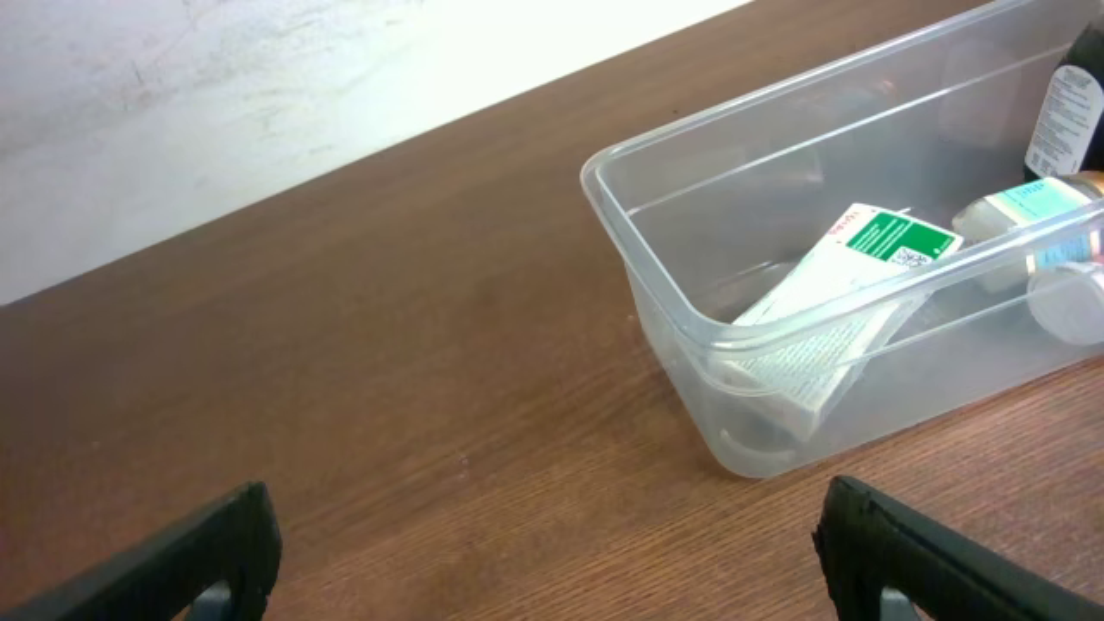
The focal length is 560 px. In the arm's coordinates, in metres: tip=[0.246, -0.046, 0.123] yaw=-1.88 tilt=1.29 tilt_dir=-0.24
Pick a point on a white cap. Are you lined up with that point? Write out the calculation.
White cap: at (1066, 285)
Spot straight below the gripper: below the picture
Gap right in the picture ≈ 0.159 m
Gap up in the picture ≈ 0.096 m
Picture right, in the arm's axes = (cos(yaw), sin(yaw)) = (cos(-1.88), sin(-1.88)) = (-0.304, -0.953)
Picture up, in the arm's axes = (-sin(yaw), cos(yaw)) = (0.953, -0.304)
Move = gap right * picture right + gap up * picture up = 0.159 * (-0.304, -0.953) + 0.096 * (0.953, -0.304) = (0.043, -0.181) m
Target = tip + move = (0.246, -0.046) + (0.043, -0.181) = (0.289, -0.227) m
Distance to move = sqrt(0.043^2 + (-0.181)^2) = 0.186 m
Lined up (within 0.02 m)? 0.186 >= 0.02, so no
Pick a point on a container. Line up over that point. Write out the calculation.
Container: at (894, 130)
Spot straight below the gripper: below the picture
Gap right in the picture ≈ 0.158 m
Gap up in the picture ≈ 0.219 m
Picture right, in the arm's axes = (cos(yaw), sin(yaw)) = (cos(-1.88), sin(-1.88)) = (-0.304, -0.953)
Picture up, in the arm's axes = (-sin(yaw), cos(yaw)) = (0.953, -0.304)
Move = gap right * picture right + gap up * picture up = 0.158 * (-0.304, -0.953) + 0.219 * (0.953, -0.304) = (0.161, -0.217) m
Target = tip + move = (0.246, -0.046) + (0.161, -0.217) = (0.407, -0.263) m
Distance to move = sqrt(0.161^2 + (-0.217)^2) = 0.270 m
Lined up already (within 0.02 m)? 0.270 >= 0.02, so no
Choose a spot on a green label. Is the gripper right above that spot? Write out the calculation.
Green label: at (903, 242)
Spot straight below the gripper: below the picture
Gap right in the picture ≈ 0.141 m
Gap up in the picture ≈ 0.164 m
Picture right, in the arm's axes = (cos(yaw), sin(yaw)) = (cos(-1.88), sin(-1.88)) = (-0.304, -0.953)
Picture up, in the arm's axes = (-sin(yaw), cos(yaw)) = (0.953, -0.304)
Move = gap right * picture right + gap up * picture up = 0.141 * (-0.304, -0.953) + 0.164 * (0.953, -0.304) = (0.113, -0.184) m
Target = tip + move = (0.246, -0.046) + (0.113, -0.184) = (0.359, -0.230) m
Distance to move = sqrt(0.113^2 + (-0.184)^2) = 0.216 m
Lined up (within 0.02 m)? 0.216 >= 0.02, so no
